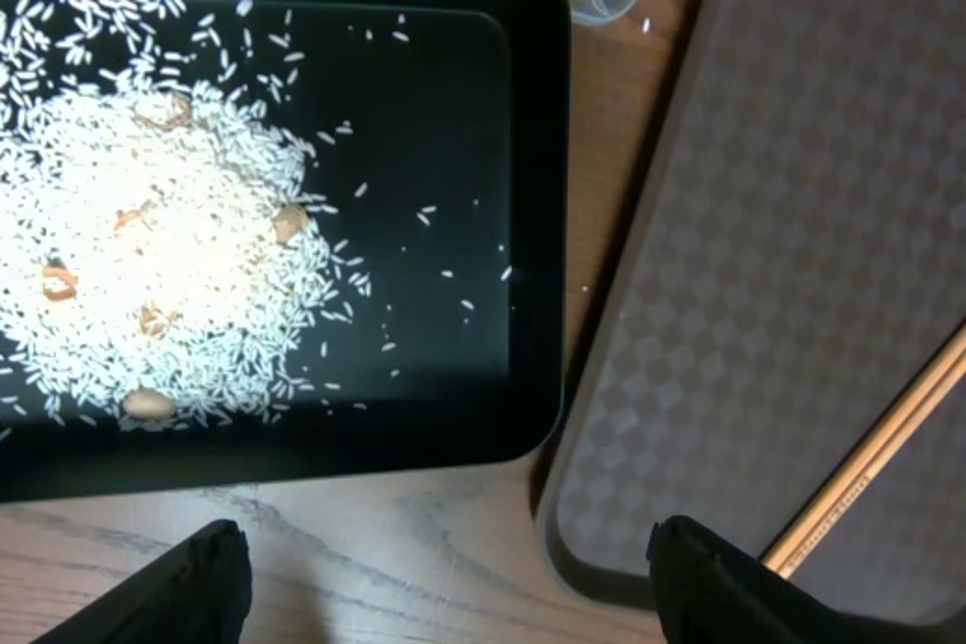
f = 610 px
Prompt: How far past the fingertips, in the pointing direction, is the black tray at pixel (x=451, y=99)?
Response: 19.1 cm

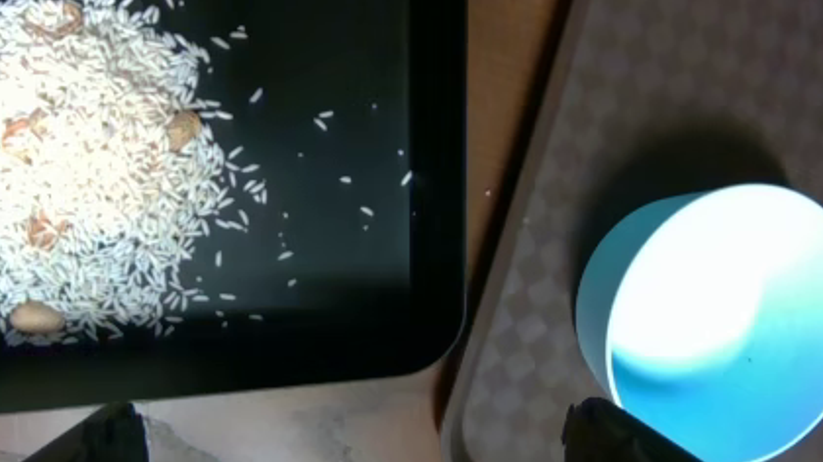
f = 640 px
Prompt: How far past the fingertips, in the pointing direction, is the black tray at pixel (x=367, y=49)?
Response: 18.9 cm

